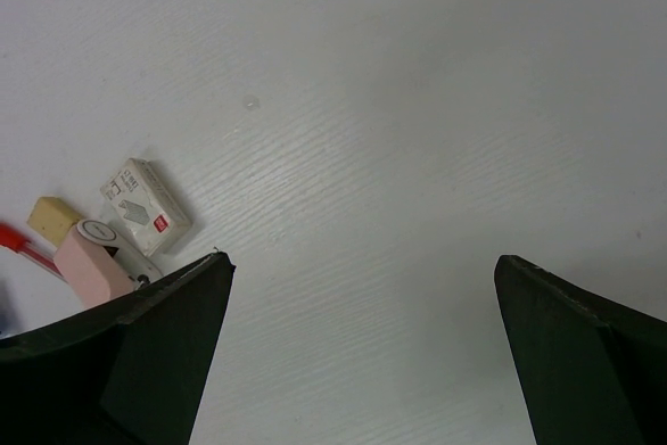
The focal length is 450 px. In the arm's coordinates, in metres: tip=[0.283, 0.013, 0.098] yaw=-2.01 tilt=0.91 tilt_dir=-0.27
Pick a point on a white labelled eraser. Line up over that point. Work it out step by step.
White labelled eraser: pixel (145, 207)
Spot straight below the gripper: (403, 245)
Offset right in the picture ≈ -0.152 m
Offset up in the picture ≈ 0.023 m
Picture right, in the arm's axes = (cos(yaw), sin(yaw)) = (cos(-2.01), sin(-2.01)) = (-0.425, -0.905)
Picture up, in the arm's axes = (-sin(yaw), cos(yaw)) = (0.905, -0.425)
Move = offset right * picture right + offset up * picture up = -0.152 * (-0.425, -0.905) + 0.023 * (0.905, -0.425) = (0.085, 0.128) m
New position = tip + move = (0.283, 0.013) + (0.085, 0.128) = (0.368, 0.141) m
Length of the move = sqrt(0.085^2 + 0.128^2) = 0.154 m
Lined up to begin with (within 0.02 m)? 0.154 >= 0.02, so no
